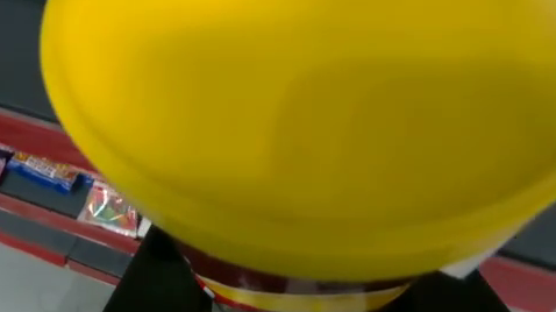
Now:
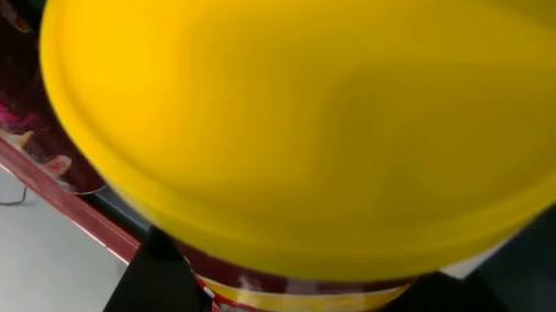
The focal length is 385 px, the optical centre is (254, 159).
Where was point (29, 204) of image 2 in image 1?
out of view
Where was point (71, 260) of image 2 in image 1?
[18, 292]
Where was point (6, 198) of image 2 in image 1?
out of view
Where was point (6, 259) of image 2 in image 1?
out of view
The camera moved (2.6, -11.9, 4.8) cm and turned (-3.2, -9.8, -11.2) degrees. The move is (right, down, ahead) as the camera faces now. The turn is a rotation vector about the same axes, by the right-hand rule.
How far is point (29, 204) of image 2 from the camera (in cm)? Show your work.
In image 1: out of view, so can't triangulate
Depth ~ 135.3 cm
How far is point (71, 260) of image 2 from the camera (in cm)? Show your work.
In image 1: (18, 292)
Lens distortion: small
With the camera's turn undone = (18, 292) rotated by (3.2, 9.8, 11.2) degrees = (86, 221)
Disparity in y = 221 - 260 = -39 px
Pixels from centre = 221 - 159 = 62 px
Depth = (focal length * move down - pixels from centre * move ahead) / disparity = (385 * (-11.9) - 62 * 4.8) / (-39) = (-4581.5 - 297.6) / (-39) = -4879.1 / (-39) = 125.1 cm
